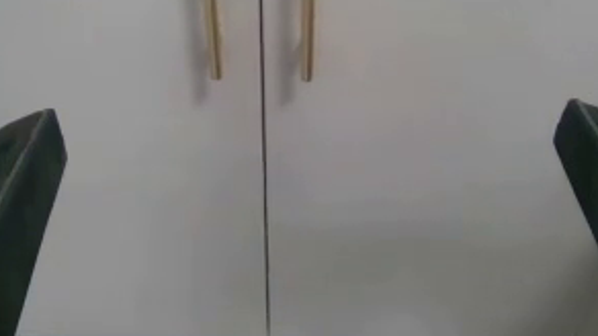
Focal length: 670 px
Query: Please determine whether the spot at (336, 158) is closer to the camera than the spot at (201, 283).
Result: yes
Query: How far back from the lens is the spot at (357, 54), in inches? Number only.
Result: 23.5
Query: does the spot at (234, 74) sit further than 15 inches away from the lens
Result: yes
Query: distance camera the spot at (531, 15)
Answer in inches. Number only.
Result: 22.6
